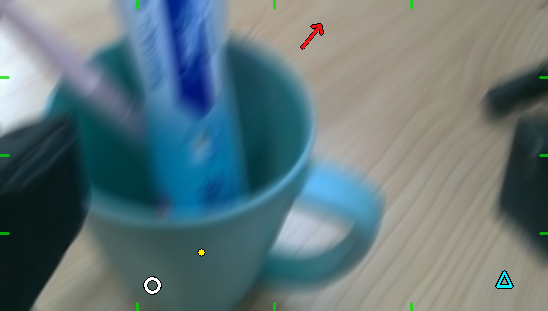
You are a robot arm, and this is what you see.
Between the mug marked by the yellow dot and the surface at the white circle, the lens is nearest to the mug marked by the yellow dot.
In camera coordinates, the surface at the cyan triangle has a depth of 23.3 cm.
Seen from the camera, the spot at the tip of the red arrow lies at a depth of 35.8 cm.
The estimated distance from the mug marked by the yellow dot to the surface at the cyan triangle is 17.3 cm.
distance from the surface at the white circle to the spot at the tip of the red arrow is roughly 25.8 cm
